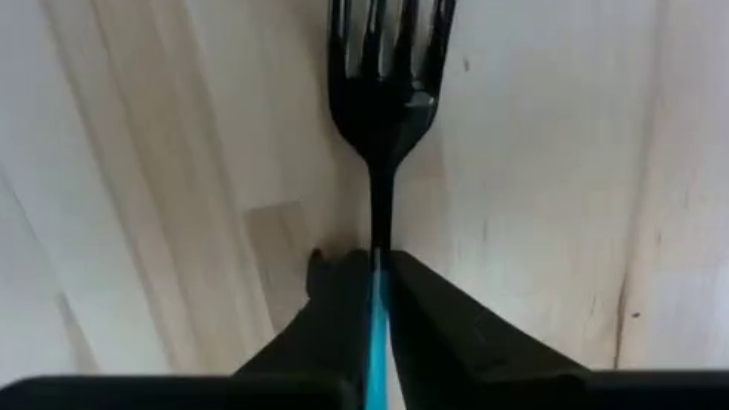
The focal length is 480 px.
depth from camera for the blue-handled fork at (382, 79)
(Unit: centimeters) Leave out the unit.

7.9

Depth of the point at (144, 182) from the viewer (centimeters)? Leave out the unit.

8.4

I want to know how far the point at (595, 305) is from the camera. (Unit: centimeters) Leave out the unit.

10.4

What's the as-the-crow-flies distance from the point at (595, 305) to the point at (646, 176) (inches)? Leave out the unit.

1.1

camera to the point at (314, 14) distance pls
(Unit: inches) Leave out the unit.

3.0

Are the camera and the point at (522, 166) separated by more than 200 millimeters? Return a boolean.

false

